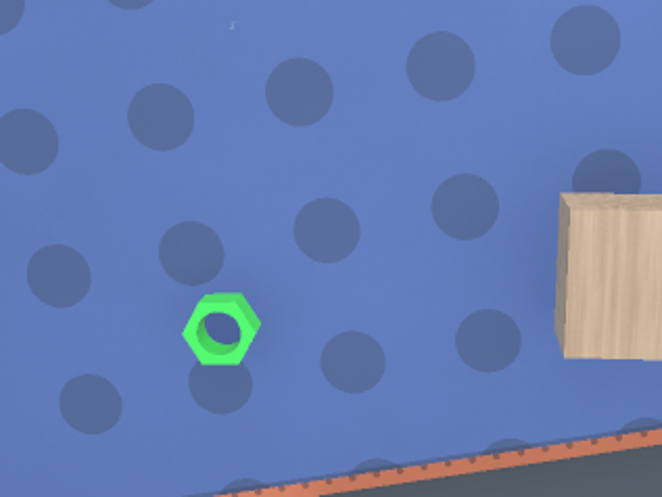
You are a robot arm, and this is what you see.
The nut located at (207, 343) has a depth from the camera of 21 centimetres.
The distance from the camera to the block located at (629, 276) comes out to 19 centimetres.
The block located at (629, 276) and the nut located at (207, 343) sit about 8 centimetres from each other.
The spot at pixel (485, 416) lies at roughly 22 centimetres from the camera.
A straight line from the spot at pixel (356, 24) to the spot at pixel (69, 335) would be 9 centimetres long.
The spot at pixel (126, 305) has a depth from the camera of 22 centimetres.
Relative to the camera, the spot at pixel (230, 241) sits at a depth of 21 centimetres.
